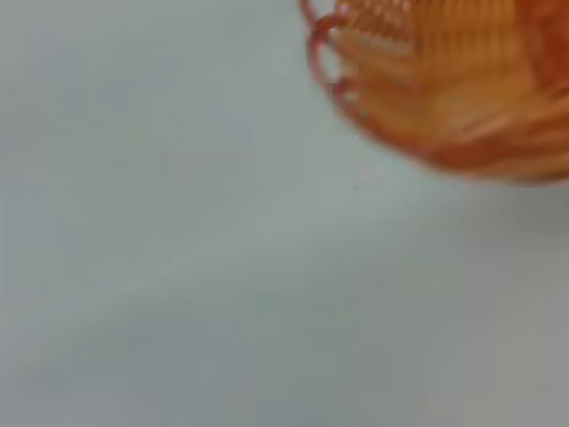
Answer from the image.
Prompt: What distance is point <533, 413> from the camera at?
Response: It's 353 millimeters away.

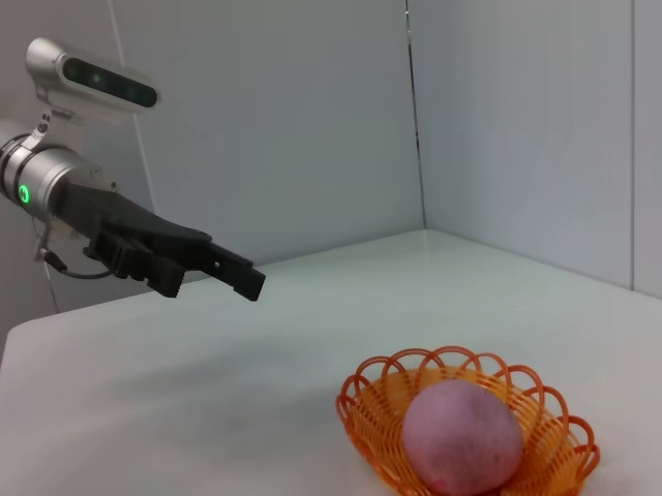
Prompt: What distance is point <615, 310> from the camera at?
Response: It's 610 millimeters away.

